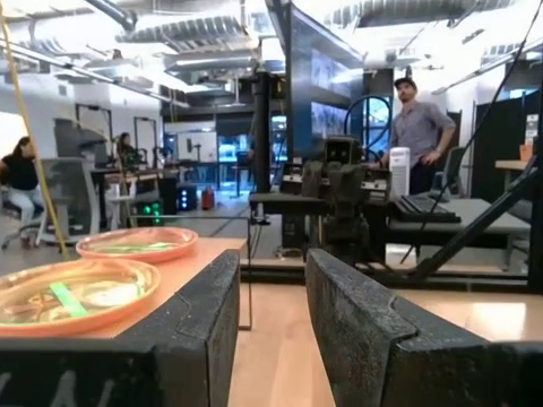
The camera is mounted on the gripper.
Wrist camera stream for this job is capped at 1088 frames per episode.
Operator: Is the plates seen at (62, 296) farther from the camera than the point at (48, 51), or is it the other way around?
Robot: The point at (48, 51).
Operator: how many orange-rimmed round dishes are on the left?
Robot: two
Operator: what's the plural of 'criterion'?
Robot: criteria
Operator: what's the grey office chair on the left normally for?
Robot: sitting at a desk
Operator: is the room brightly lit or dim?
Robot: brightly lit
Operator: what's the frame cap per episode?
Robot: 1088 frames
